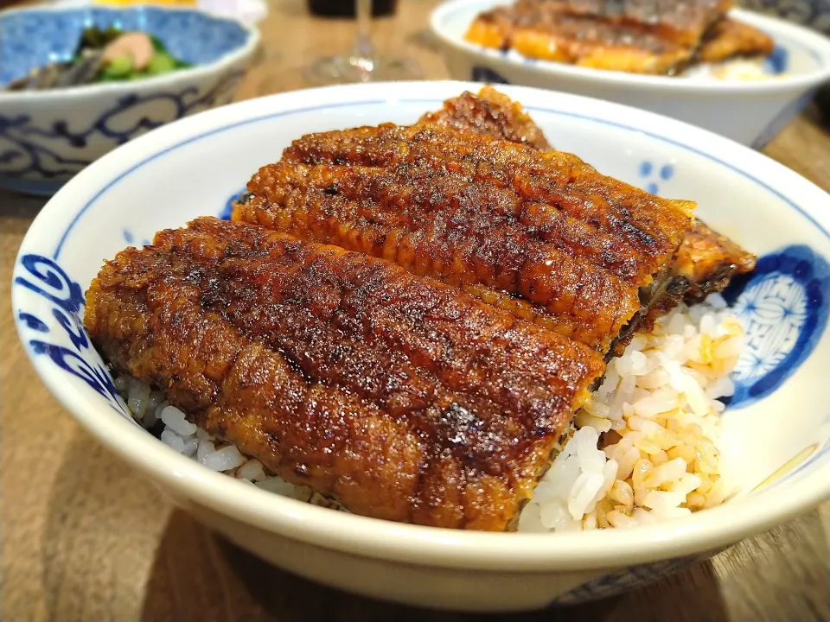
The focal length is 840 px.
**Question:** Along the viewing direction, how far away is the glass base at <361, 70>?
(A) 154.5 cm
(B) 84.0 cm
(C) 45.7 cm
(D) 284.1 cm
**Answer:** C

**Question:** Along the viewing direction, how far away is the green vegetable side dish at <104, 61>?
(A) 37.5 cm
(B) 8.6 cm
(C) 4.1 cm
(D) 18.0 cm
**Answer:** A

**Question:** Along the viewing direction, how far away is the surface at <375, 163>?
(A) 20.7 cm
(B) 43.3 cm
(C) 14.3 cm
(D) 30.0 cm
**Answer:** A

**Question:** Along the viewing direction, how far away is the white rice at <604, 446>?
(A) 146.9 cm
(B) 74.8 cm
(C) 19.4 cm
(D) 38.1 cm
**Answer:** C

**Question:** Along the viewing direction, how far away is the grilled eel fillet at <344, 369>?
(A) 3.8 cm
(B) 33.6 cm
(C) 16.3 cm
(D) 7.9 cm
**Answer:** C

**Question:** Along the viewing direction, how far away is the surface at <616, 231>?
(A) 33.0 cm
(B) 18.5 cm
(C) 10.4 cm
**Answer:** B

